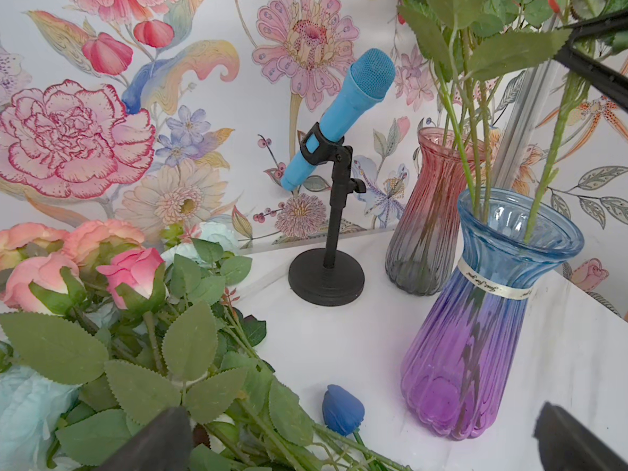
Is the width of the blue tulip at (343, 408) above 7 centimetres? No
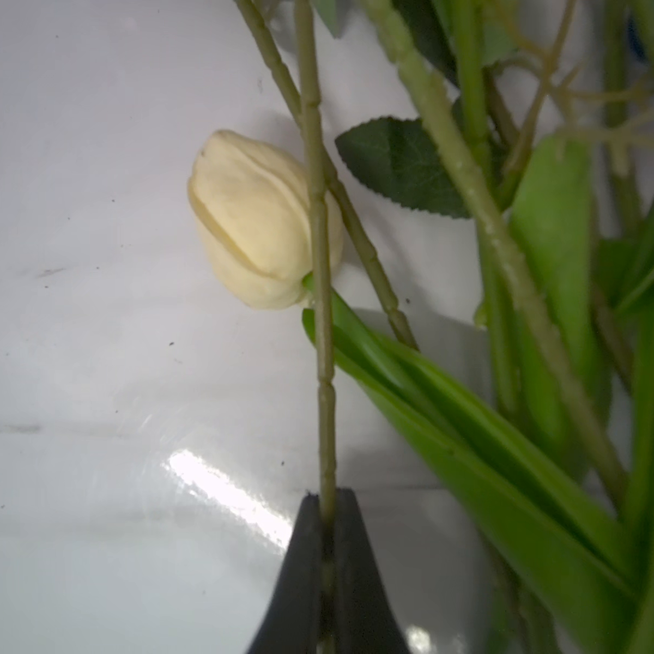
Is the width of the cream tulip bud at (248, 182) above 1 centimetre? Yes
